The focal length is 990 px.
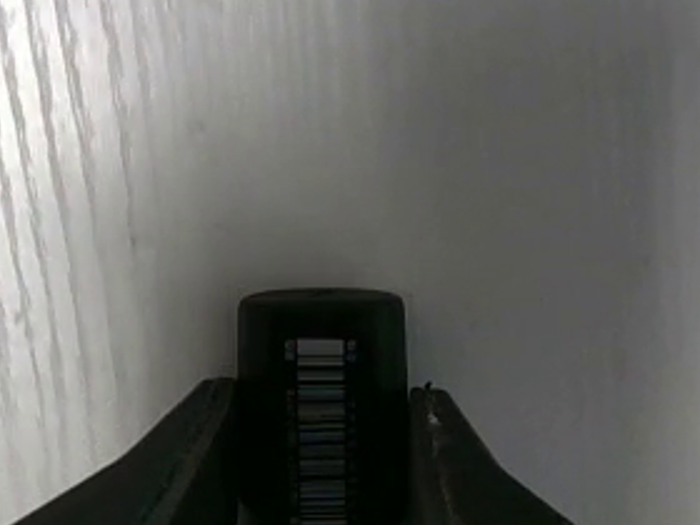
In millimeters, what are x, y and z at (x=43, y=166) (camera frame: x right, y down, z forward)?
(-44, -14, 141)

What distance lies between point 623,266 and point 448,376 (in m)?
0.032

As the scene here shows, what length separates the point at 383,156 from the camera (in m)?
0.145

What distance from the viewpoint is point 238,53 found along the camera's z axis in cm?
14.0

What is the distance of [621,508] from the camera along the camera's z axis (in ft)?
0.533

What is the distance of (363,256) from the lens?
0.148 metres

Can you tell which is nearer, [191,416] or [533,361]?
[191,416]

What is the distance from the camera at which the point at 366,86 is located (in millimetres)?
143

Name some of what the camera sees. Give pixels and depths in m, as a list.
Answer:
- black cap [323, 413]: 0.138 m

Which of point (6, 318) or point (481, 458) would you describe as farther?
point (6, 318)

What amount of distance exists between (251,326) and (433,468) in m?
0.043

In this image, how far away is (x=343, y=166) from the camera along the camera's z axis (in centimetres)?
14.5

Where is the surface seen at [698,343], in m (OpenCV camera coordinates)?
(0.056, 0.013, 0.157)

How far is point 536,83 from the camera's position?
145 millimetres

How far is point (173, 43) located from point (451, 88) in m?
0.040

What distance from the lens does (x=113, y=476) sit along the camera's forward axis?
4.09 inches

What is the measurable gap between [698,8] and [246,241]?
0.246 ft

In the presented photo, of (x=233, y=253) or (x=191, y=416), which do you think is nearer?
(x=191, y=416)
